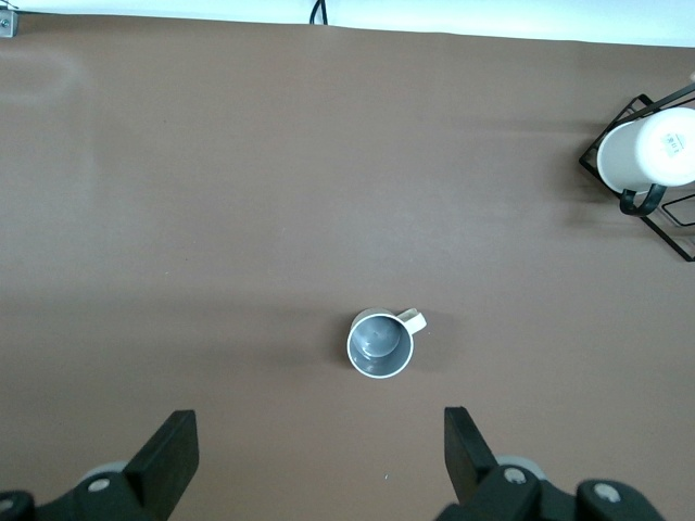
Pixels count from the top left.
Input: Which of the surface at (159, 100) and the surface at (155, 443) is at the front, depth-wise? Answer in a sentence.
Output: The nearer to the camera, of the surface at (159, 100) and the surface at (155, 443), is the surface at (155, 443).
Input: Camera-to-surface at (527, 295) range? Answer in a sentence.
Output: From the lens, the surface at (527, 295) is about 0.616 meters away.
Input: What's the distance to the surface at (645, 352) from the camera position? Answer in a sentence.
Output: The surface at (645, 352) appears at a camera distance of 0.614 meters.
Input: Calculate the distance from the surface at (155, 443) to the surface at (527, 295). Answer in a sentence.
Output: The distance separating the surface at (155, 443) and the surface at (527, 295) is roughly 0.586 meters.
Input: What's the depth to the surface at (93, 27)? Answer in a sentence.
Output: The image puts the surface at (93, 27) at a depth of 0.620 meters.
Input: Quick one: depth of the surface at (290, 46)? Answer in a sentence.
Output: The surface at (290, 46) appears at a camera distance of 0.616 meters.
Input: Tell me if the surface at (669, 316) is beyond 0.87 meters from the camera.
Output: Nope.
